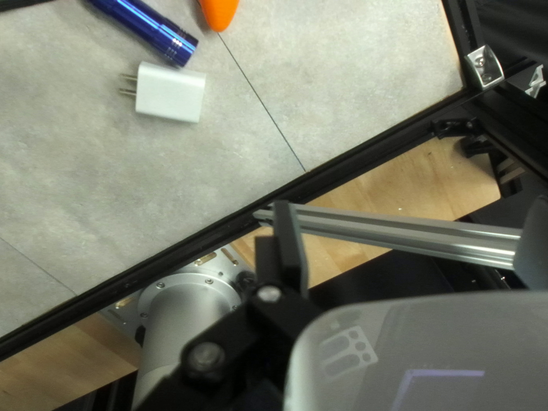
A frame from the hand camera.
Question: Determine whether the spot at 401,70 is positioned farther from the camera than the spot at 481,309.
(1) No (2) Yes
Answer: 2

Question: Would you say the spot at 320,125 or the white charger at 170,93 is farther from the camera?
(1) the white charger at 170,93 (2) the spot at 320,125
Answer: 2

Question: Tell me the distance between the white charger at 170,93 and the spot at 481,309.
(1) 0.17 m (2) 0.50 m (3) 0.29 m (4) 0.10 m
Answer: 3

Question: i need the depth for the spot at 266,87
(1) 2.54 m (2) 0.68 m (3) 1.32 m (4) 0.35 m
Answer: 4

